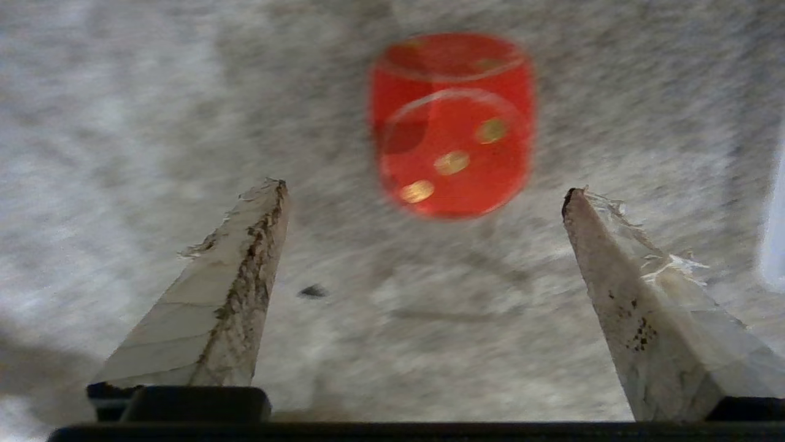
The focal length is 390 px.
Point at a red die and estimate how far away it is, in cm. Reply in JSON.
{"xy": [451, 125], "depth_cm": 10.5}
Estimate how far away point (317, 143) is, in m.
0.17
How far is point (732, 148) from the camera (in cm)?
15.5
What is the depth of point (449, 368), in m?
0.28
